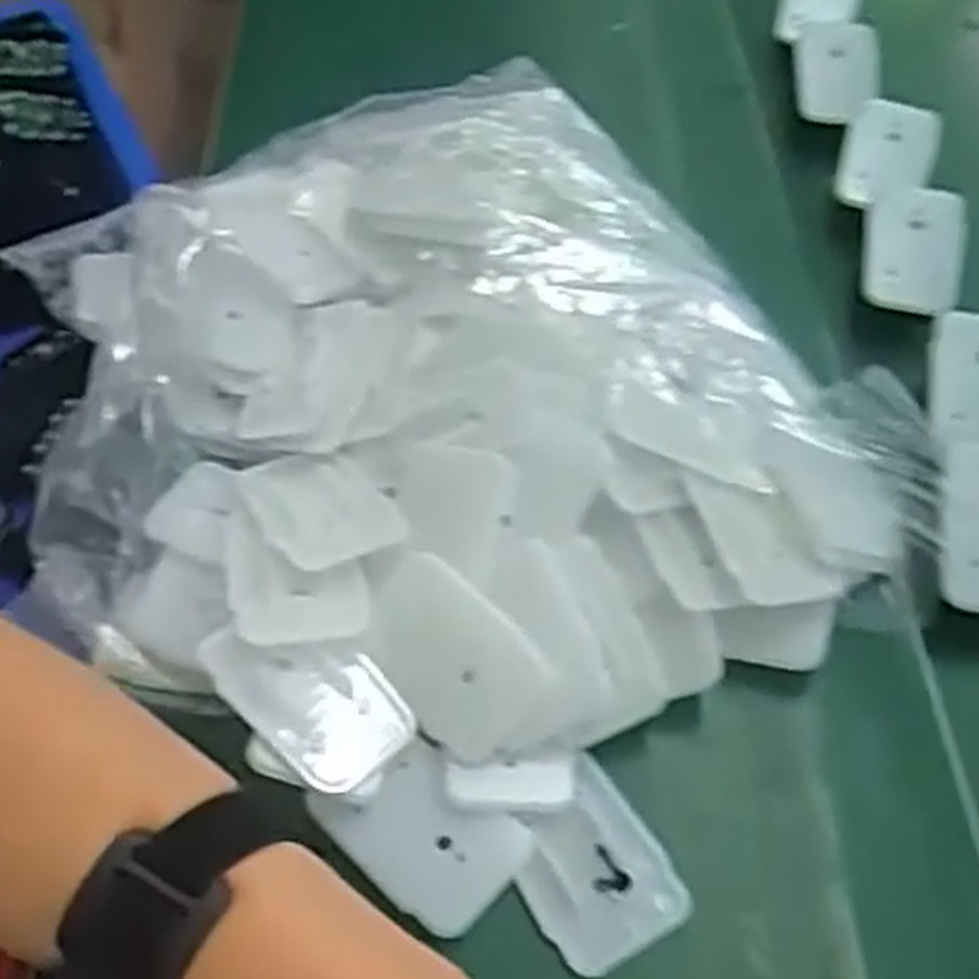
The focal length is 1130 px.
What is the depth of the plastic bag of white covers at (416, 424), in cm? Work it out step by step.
Endpoints: (91, 659), (893, 376)
True size ~ 33.7 cm
Size in pixels = sqrt((893 - 91)**2 + (659 - 376)**2) = 850 px
Distance = focal length * true size / size in pixels = 1130 * 33.7 / 850 = 44.8 cm
